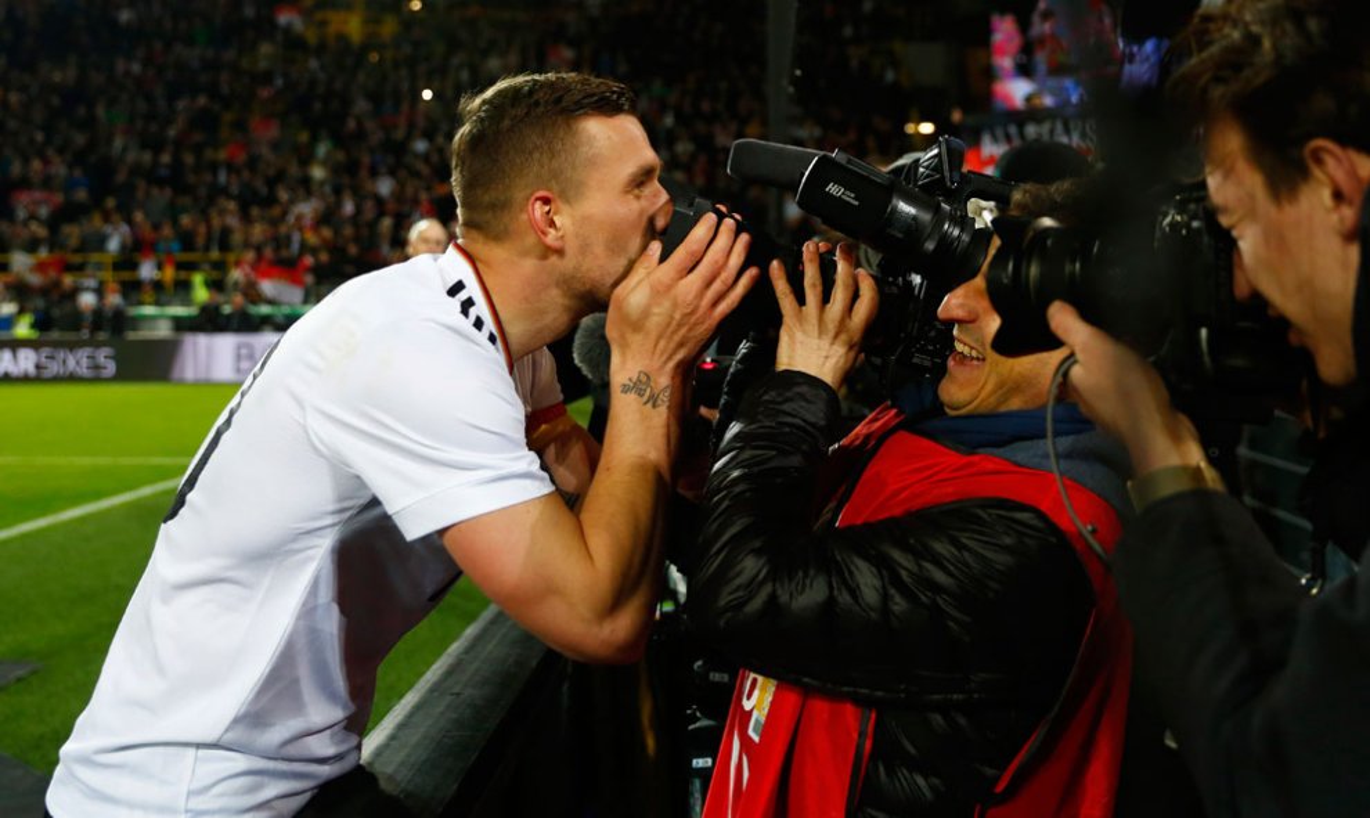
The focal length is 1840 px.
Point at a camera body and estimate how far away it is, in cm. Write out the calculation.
Location: (873, 217)
Opposite edges: (674, 204), (984, 256)
Size in pixels = sqrt((984 - 674)^2 + (256 - 204)^2) = 314 px
Physical size: about 34.0 cm
Distance = focal length * physical size / size in pixels = 1840 * 34.0 / 314 = 199.2 cm
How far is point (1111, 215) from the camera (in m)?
1.535
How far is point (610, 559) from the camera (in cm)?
192.6
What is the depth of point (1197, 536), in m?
1.491
